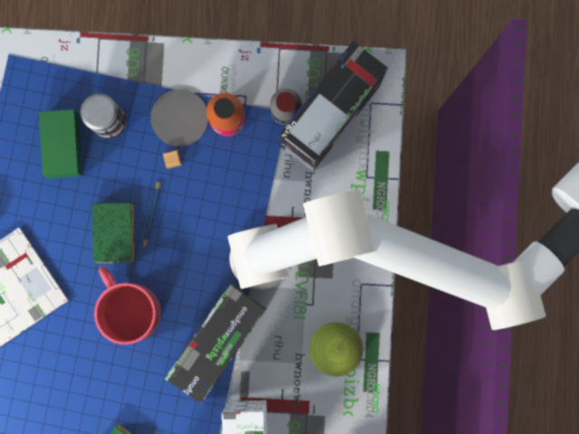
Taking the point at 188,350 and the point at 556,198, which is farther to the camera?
the point at 188,350

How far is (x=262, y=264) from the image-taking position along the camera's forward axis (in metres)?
2.002

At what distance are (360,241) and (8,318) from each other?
728 mm

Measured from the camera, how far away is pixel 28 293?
2.234m

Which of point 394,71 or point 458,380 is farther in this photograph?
point 458,380

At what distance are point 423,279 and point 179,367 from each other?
1.608ft

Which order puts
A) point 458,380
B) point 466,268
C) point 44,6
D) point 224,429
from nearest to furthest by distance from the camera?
point 466,268 → point 224,429 → point 458,380 → point 44,6

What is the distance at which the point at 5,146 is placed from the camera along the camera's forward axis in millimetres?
2259

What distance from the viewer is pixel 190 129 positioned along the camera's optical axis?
2.256m

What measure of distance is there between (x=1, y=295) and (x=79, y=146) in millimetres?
257

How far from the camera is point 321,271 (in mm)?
2250

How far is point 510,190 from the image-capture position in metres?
2.021

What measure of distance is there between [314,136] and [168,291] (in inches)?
14.43

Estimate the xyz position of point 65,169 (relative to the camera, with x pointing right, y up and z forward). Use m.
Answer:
(-0.337, 0.072, 2.202)

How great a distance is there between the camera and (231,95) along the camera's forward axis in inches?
85.28

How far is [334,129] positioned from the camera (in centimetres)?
206.5

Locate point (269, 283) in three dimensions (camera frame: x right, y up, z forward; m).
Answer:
(-0.031, -0.101, 2.213)
